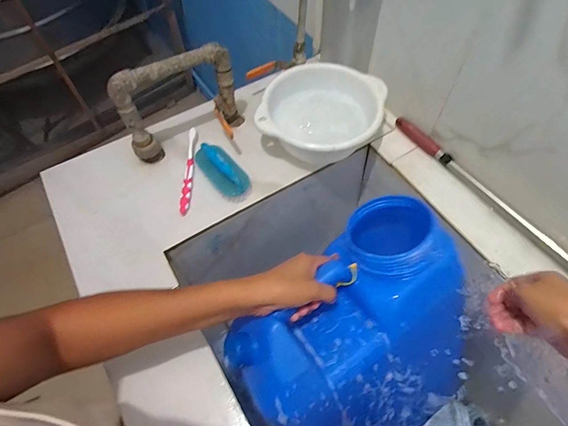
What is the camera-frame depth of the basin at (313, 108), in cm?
62.3
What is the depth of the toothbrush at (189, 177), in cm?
61.4
